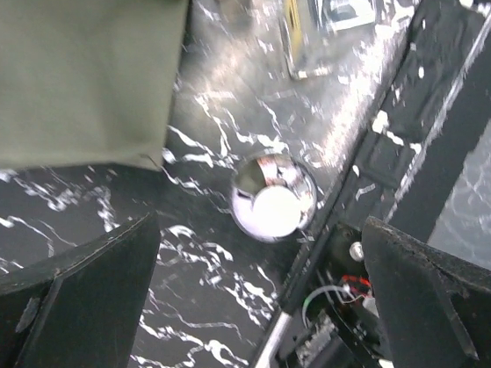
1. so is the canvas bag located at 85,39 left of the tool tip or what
Yep.
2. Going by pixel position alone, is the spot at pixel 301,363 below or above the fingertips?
In the shot, the spot at pixel 301,363 is below the fingertips.
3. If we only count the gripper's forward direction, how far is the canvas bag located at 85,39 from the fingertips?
The canvas bag located at 85,39 is 16.0 cm ahead.
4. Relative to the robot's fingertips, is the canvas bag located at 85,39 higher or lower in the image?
In the image, the canvas bag located at 85,39 appears higher than the robot's fingertips.
